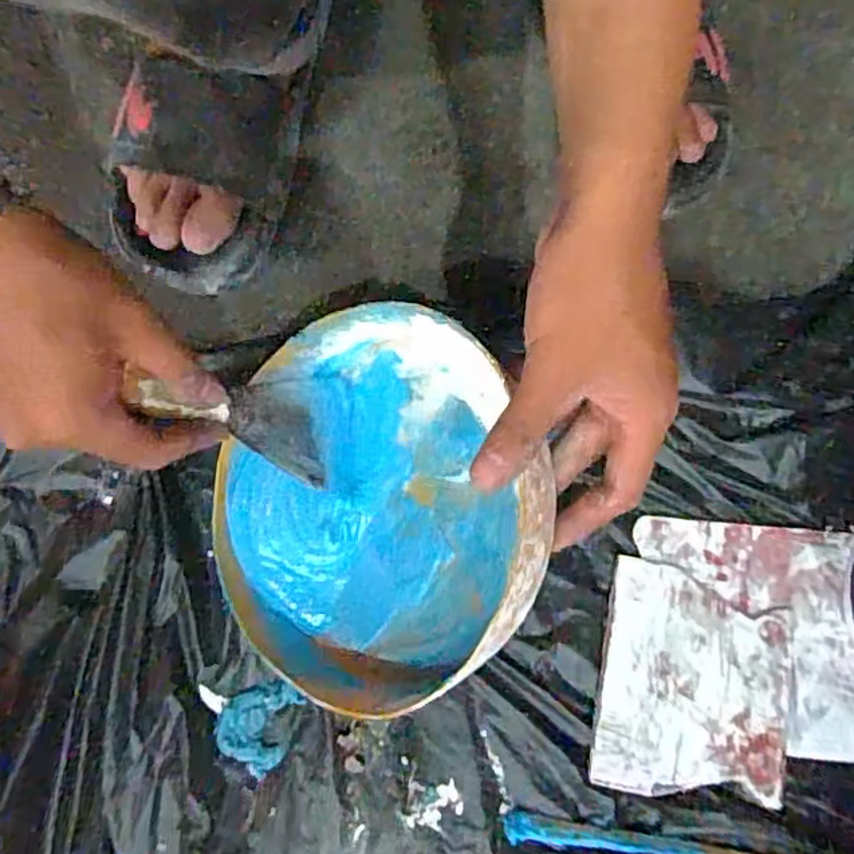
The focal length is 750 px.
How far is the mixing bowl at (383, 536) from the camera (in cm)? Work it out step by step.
Endpoints: (383, 301), (383, 719)
Real size ≈ 22.9 cm
Size in pixels = 719 - 301 = 418 px
Distance from the camera = focal length · real size / size in pixels = 750 · 22.9 / 418 = 41.1 cm
